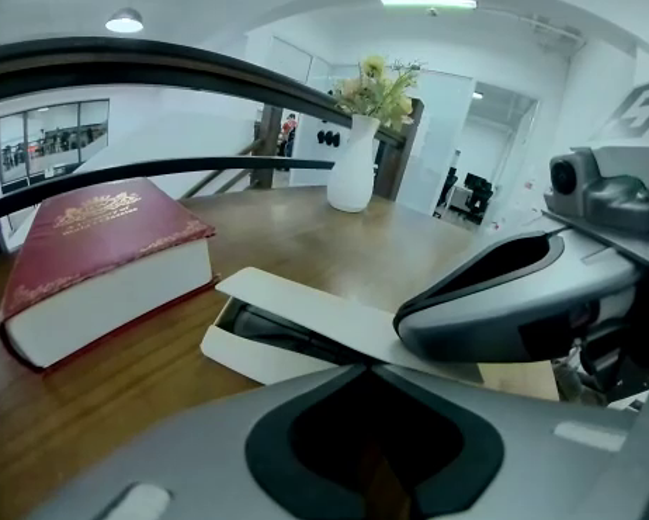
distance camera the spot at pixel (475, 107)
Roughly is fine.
108 in

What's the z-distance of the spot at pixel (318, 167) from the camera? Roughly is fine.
29 in

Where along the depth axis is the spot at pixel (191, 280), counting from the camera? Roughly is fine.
7 in

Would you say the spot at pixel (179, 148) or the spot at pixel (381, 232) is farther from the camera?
The spot at pixel (179, 148)

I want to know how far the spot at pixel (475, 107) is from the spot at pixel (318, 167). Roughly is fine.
163 in

